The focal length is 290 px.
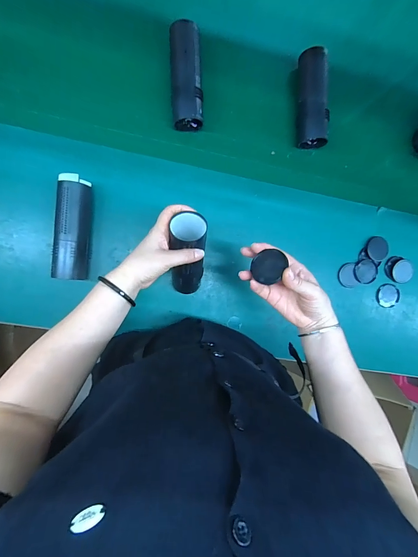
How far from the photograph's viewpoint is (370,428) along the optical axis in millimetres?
349

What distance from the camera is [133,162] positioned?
0.544m

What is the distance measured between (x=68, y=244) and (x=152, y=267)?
0.193m

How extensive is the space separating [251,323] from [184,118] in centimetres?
40.0

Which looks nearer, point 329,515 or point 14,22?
point 329,515

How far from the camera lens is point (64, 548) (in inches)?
5.41

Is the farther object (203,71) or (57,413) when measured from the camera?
(203,71)

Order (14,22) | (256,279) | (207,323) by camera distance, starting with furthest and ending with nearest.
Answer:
(14,22)
(207,323)
(256,279)

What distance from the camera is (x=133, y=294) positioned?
395mm

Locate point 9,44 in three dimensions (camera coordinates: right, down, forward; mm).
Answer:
(-348, -408, 516)

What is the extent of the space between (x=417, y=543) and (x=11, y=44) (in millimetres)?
819

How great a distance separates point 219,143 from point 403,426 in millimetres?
1169

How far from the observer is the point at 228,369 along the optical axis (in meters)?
0.290

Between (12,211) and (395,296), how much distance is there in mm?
761

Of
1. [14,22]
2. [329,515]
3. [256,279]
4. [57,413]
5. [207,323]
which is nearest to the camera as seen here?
[329,515]

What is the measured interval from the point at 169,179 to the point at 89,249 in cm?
19.4

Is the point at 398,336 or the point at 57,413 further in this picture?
the point at 398,336

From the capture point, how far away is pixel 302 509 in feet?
0.557

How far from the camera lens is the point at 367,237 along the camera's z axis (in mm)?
595

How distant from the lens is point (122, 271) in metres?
0.379

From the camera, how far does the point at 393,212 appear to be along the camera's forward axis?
598 millimetres

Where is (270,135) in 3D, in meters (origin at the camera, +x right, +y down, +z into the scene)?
(0.118, -0.277, 0.568)

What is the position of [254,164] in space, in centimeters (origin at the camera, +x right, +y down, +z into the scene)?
(8.9, -22.2, 57.2)
